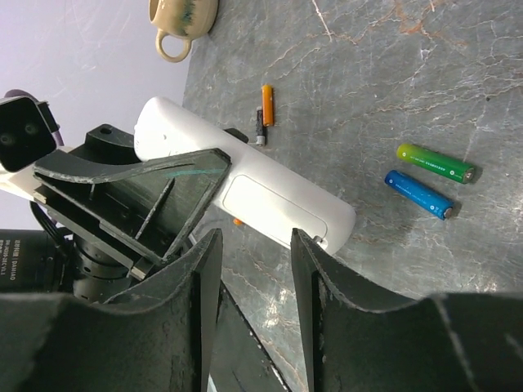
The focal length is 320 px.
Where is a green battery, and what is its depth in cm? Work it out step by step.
Pixel: (447, 167)
Endpoints: (397, 149), (473, 176)
Size in pixels = sqrt((473 - 397)^2 + (176 - 149)^2) = 81 px
Real size ≈ 4.3 cm
Distance from the camera = focal length * real size / size in pixels = 320 * 4.3 / 81 = 17.0 cm
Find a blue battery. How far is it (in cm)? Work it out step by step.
Pixel: (413, 189)
Endpoints: (386, 175), (451, 213)
Size in pixels = sqrt((451 - 386)^2 + (213 - 175)^2) = 75 px
Real size ≈ 4.2 cm
Distance from the camera = focal length * real size / size in pixels = 320 * 4.2 / 75 = 17.9 cm
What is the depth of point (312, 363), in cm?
9.7
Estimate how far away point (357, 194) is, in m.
0.229
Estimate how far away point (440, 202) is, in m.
0.169
